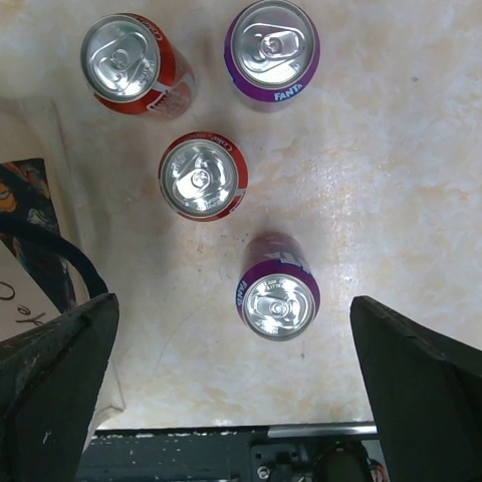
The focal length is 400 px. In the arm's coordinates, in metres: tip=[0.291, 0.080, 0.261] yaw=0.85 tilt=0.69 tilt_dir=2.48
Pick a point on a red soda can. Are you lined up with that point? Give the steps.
Red soda can: at (202, 175)
Going straight down, the gripper lands at: (249, 219)
Error right in the image ≈ -0.030 m
Error up in the image ≈ 0.044 m
Image right, in the arm's axes = (cos(yaw), sin(yaw)) = (cos(0.85), sin(0.85)) = (0.660, 0.751)
Image up, in the arm's axes = (-sin(yaw), cos(yaw)) = (-0.751, 0.660)
Move = error right * image right + error up * image up = -0.030 * (0.660, 0.751) + 0.044 * (-0.751, 0.660) = (-0.053, 0.007) m
Goal = tip + move = (0.291, 0.080) + (-0.053, 0.007) = (0.238, 0.087) m
Length of the move = sqrt((-0.053)^2 + 0.007^2) = 0.053 m
Lined up (within 0.02 m)? 0.053 >= 0.02, so no
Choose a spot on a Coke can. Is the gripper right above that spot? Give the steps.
Coke can: at (138, 74)
Going straight down, the gripper lands at: (249, 219)
Error right in the image ≈ -0.072 m
Error up in the image ≈ 0.109 m
Image right, in the arm's axes = (cos(yaw), sin(yaw)) = (cos(0.85), sin(0.85)) = (0.660, 0.751)
Image up, in the arm's axes = (-sin(yaw), cos(yaw)) = (-0.751, 0.660)
Move = error right * image right + error up * image up = -0.072 * (0.660, 0.751) + 0.109 * (-0.751, 0.660) = (-0.129, 0.018) m
Goal = tip + move = (0.291, 0.080) + (-0.129, 0.018) = (0.162, 0.098) m
Length of the move = sqrt((-0.129)^2 + 0.018^2) = 0.130 m
Lined up (within 0.02 m)? 0.130 >= 0.02, so no
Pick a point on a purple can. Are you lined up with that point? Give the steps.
Purple can: at (271, 44)
Going straight down, the gripper lands at: (249, 219)
Error right in the image ≈ 0.015 m
Error up in the image ≈ 0.128 m
Image right, in the arm's axes = (cos(yaw), sin(yaw)) = (cos(0.85), sin(0.85)) = (0.660, 0.751)
Image up, in the arm's axes = (-sin(yaw), cos(yaw)) = (-0.751, 0.660)
Move = error right * image right + error up * image up = 0.015 * (0.660, 0.751) + 0.128 * (-0.751, 0.660) = (-0.086, 0.096) m
Goal = tip + move = (0.291, 0.080) + (-0.086, 0.096) = (0.205, 0.176) m
Length of the move = sqrt((-0.086)^2 + 0.096^2) = 0.129 m
Lined up (within 0.02 m)? 0.129 >= 0.02, so no
